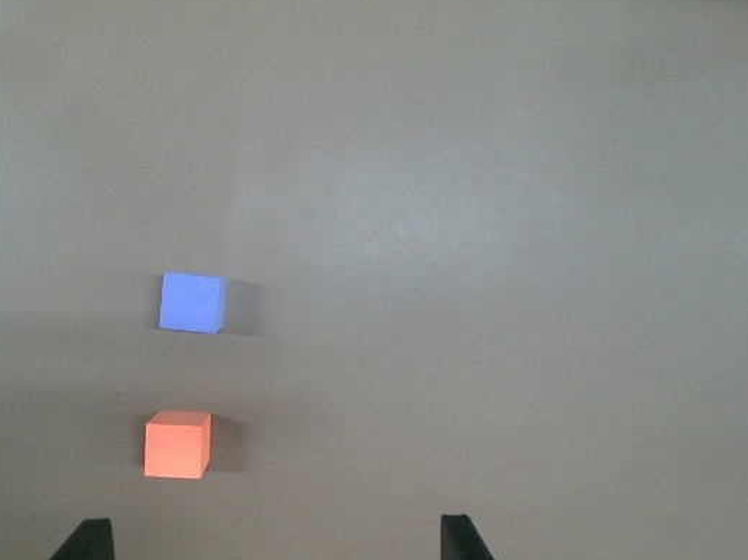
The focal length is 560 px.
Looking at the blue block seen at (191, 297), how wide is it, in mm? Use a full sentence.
The true width of the blue block seen at (191, 297) is 66 millimeters.
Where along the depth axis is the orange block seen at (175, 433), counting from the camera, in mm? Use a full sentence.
Relative to the camera, the orange block seen at (175, 433) sits at a depth of 615 millimeters.
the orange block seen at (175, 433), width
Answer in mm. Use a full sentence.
The width of the orange block seen at (175, 433) is 69 millimeters.
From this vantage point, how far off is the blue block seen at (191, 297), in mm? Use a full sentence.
Seen from the camera, the blue block seen at (191, 297) lies at a depth of 596 millimeters.
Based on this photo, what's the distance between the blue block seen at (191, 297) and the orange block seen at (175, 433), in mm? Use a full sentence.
Going straight from the blue block seen at (191, 297) to the orange block seen at (175, 433) covers 153 millimeters.
